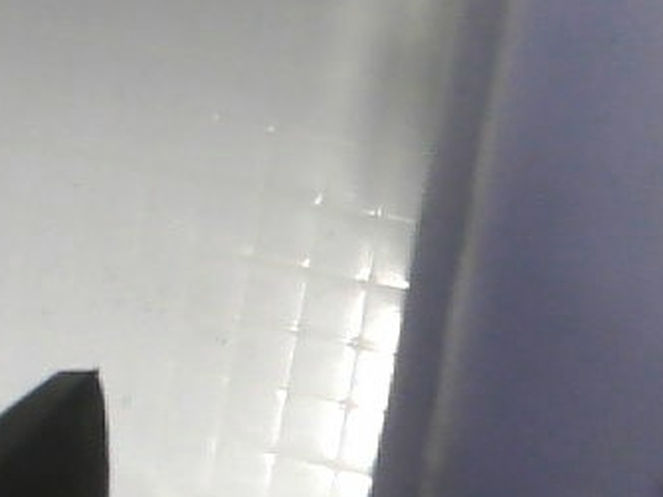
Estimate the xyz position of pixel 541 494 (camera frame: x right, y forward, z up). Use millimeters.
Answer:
(20, 94, -23)

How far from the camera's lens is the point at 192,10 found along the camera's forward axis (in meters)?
0.286

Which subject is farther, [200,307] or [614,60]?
[200,307]

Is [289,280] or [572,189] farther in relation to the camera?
[289,280]

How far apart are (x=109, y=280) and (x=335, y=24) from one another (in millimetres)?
100

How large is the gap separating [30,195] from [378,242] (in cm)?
10.5

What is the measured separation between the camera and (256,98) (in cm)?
28.3

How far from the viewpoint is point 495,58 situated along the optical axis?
9.3 centimetres

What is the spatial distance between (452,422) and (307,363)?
193 millimetres

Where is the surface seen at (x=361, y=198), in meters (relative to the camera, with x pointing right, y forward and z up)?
(0.009, 0.280, 0.014)

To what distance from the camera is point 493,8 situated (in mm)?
93

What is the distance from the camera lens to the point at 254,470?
29.0cm

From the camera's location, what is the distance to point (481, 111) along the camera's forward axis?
0.095 meters

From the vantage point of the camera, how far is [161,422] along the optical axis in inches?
11.62

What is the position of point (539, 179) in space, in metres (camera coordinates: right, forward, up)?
(0.020, 0.093, 0.007)

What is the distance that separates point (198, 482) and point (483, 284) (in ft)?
0.707

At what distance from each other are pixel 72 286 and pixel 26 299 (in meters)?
0.015

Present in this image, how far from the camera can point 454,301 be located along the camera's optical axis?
9.5cm

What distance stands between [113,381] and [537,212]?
0.736 feet

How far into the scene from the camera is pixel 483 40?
0.094m

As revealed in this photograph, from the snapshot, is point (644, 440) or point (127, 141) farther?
point (127, 141)
